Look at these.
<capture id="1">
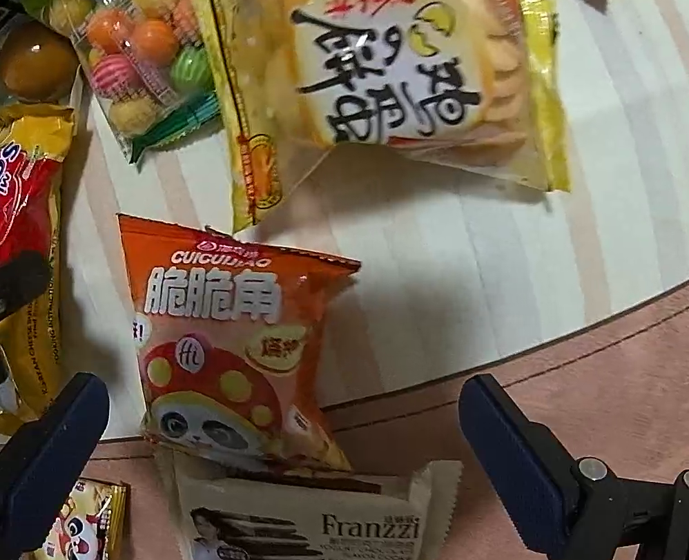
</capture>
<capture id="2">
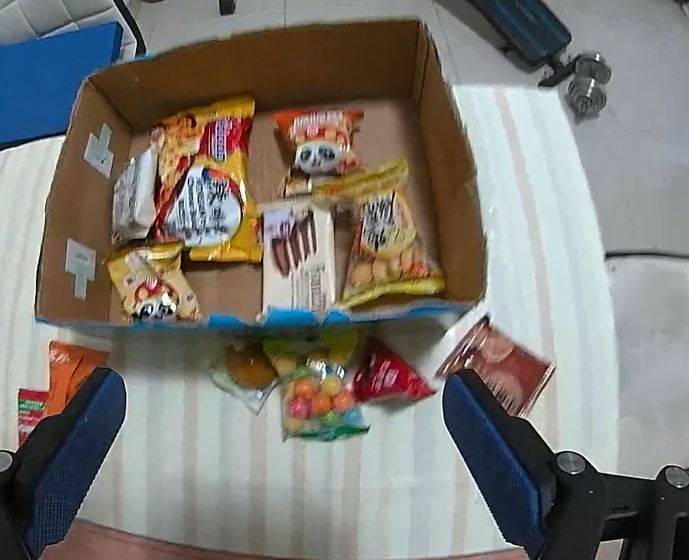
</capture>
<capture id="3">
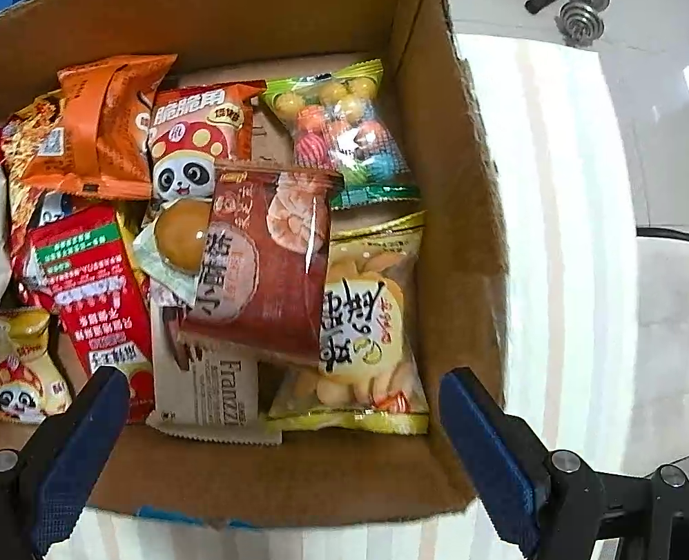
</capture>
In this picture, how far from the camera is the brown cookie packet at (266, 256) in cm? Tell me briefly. Around 18.2 centimeters.
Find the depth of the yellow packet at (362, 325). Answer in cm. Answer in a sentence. That's 19.9 centimeters.
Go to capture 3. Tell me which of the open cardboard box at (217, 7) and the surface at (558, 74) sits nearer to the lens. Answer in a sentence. That's the open cardboard box at (217, 7).
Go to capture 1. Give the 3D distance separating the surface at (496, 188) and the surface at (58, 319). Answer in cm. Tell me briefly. Approximately 26.9 centimeters.
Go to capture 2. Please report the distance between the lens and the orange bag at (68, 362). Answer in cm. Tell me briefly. Roughly 34.8 centimeters from the viewpoint.
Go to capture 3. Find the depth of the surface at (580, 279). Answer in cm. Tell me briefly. Maybe 26.4 centimeters.
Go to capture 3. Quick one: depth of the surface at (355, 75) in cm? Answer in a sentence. That's 22.9 centimeters.
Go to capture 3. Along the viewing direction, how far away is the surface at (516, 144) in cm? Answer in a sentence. It's about 26.5 centimeters away.
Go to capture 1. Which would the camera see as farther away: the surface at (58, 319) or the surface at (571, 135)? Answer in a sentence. My answer is the surface at (58, 319).
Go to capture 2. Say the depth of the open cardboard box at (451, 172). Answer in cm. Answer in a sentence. It's about 32.1 centimeters away.
